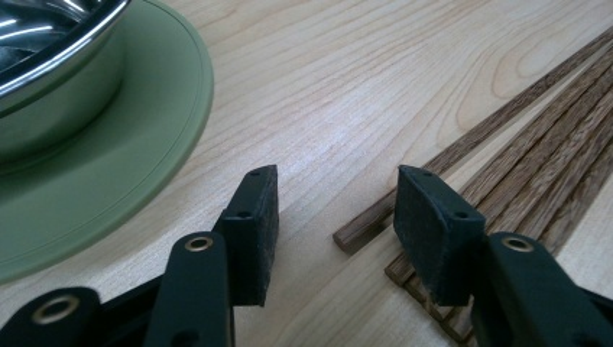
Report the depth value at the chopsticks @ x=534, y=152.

Around 12.7 centimetres.

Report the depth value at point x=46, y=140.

Around 10.9 centimetres.

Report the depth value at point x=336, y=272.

Around 10.4 centimetres.

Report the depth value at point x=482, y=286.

Around 6.6 centimetres.

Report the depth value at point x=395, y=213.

Around 10.4 centimetres.

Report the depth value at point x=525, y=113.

Around 14.2 centimetres.

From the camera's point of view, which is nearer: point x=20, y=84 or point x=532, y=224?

Point x=20, y=84 sits closer.

